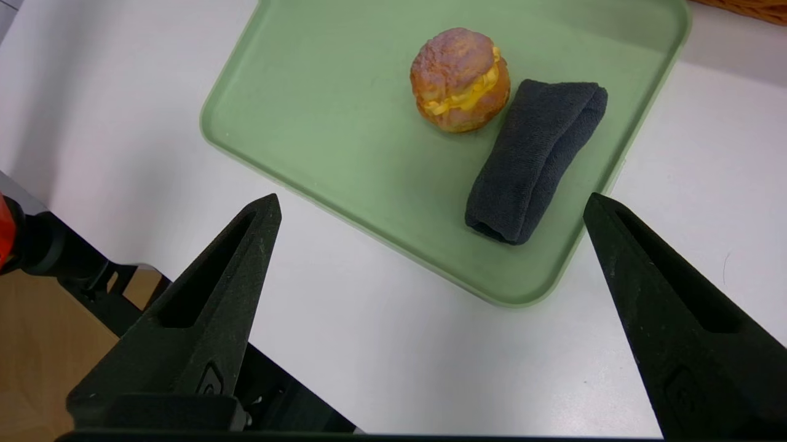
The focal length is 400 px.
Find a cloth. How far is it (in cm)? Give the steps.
Position in the image: (556, 112)
Edges: (497, 138), (564, 170)
Size in pixels = sqrt((564 - 497)^2 + (170 - 138)^2) = 74 px
True size: about 5.3 cm
Distance = focal length * true size / size in pixels = 400 * 5.3 / 74 = 28.6 cm
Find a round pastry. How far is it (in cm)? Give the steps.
Position in the image: (460, 80)
Edges: (445, 31), (475, 129)
Size in pixels = sqrt((475 - 445)^2 + (129 - 31)^2) = 102 px
True size: about 7.6 cm
Distance = focal length * true size / size in pixels = 400 * 7.6 / 102 = 29.8 cm
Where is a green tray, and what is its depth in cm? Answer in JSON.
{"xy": [310, 114], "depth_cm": 38.6}
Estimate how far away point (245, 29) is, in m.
0.420
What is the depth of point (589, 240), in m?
0.293
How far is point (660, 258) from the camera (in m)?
0.090
